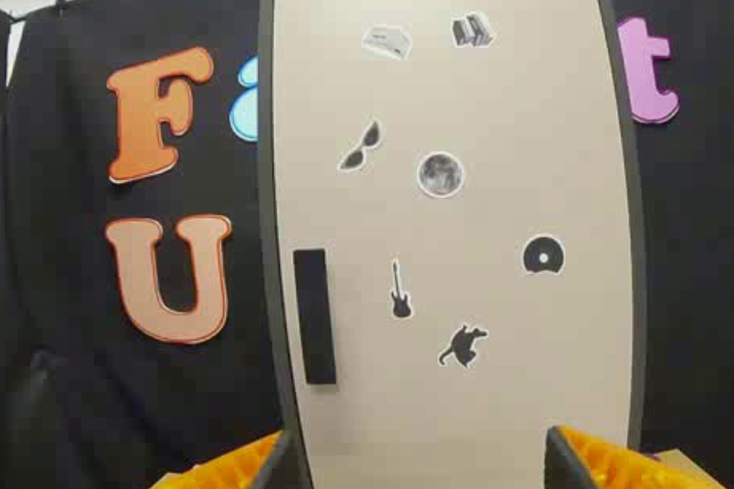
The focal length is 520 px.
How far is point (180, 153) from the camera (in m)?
1.036
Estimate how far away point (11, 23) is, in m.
1.030
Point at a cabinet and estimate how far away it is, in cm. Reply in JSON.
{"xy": [454, 263], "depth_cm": 47.8}
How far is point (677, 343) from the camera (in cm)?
113.5
